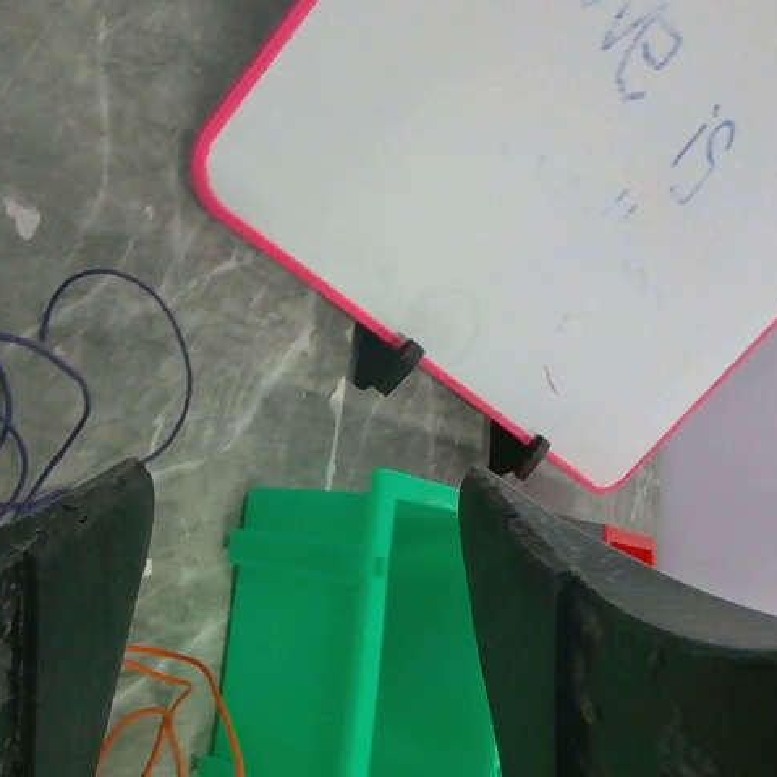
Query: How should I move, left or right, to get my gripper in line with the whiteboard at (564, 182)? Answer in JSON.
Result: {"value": "right"}
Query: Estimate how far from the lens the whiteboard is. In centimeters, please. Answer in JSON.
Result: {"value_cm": 35.1}
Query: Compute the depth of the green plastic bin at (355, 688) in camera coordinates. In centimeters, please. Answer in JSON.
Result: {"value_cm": 23.9}
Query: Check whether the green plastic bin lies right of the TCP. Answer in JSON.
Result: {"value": true}
